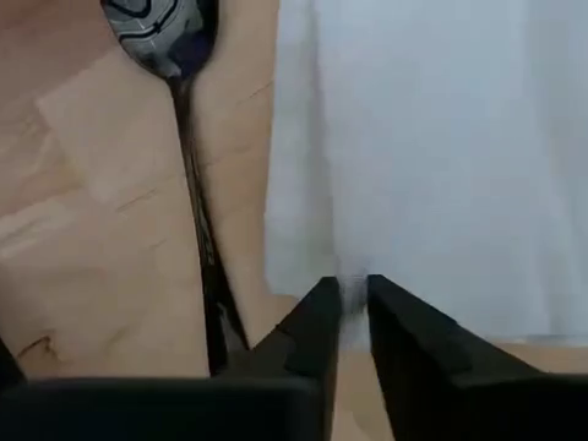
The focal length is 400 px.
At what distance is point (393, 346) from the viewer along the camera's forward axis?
78mm

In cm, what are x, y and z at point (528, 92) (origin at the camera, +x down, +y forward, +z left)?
(-4.5, 13.4, -8.2)

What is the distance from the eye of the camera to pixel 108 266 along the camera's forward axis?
14.9 centimetres

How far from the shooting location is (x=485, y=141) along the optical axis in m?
0.14

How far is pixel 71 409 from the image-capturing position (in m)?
0.04

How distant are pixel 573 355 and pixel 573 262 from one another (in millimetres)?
35

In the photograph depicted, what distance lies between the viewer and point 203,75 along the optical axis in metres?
0.14

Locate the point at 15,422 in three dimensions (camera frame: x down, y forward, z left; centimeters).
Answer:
(1.8, 3.6, 2.5)

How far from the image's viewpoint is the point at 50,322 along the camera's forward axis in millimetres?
151

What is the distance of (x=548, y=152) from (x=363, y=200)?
68mm

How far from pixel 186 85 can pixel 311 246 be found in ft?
0.24

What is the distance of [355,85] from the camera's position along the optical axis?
0.14 m

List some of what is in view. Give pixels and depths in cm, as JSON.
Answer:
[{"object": "spoon", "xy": [168, 36], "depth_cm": 13.7}]

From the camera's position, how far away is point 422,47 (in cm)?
13.6

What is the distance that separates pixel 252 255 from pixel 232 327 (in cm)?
2.8
